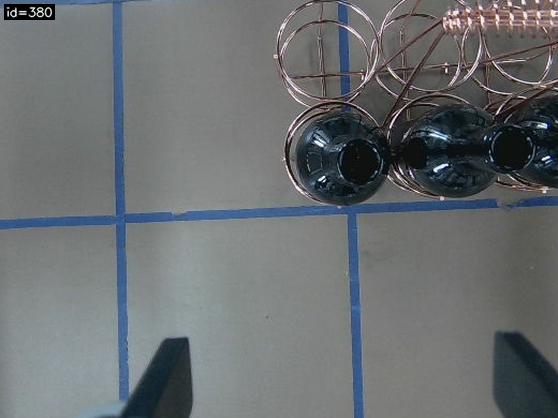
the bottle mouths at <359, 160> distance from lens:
10.6 in.
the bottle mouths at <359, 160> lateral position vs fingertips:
Right 0.8 in.
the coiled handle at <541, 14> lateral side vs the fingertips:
Right.
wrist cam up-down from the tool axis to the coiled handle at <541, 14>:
Up 4.5 in.
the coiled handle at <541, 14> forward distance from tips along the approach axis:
2.1 in.
